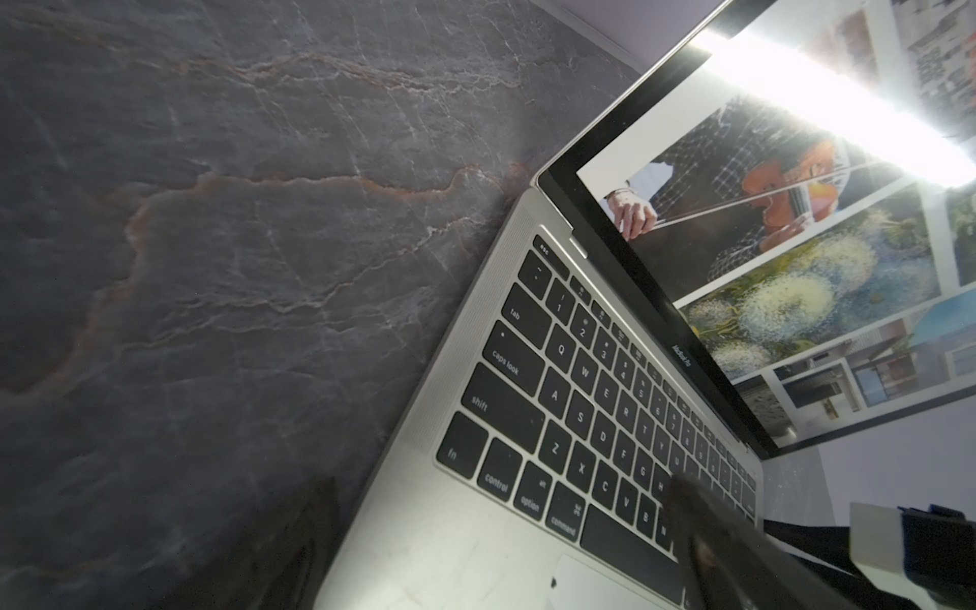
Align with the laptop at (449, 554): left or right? The laptop at (449, 554) lies to the gripper's left.
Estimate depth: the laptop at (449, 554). The laptop at (449, 554) lies at roughly 11.0 centimetres from the camera.
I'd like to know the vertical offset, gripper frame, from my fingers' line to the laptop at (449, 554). In the tool frame, the up-or-down offset from the tool line to the laptop at (449, 554) is 3.0 centimetres down.
